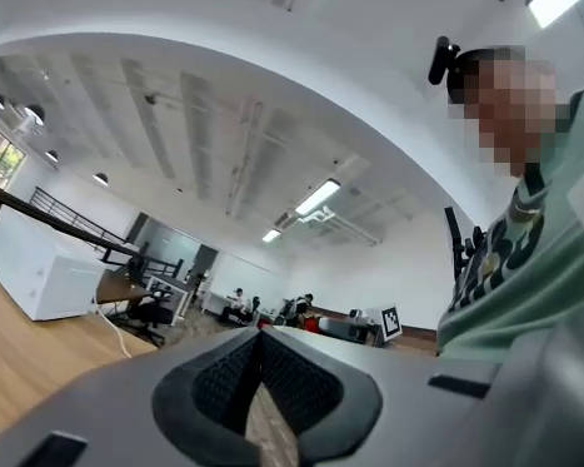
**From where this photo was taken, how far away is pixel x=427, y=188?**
1.18 metres.

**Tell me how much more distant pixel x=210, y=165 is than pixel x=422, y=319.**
2.04 metres.

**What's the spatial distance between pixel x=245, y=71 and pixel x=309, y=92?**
0.35 metres.

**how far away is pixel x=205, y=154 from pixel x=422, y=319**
4.99 metres.

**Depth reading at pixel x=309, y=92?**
0.84 metres.

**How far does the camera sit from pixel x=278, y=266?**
6.42 metres.

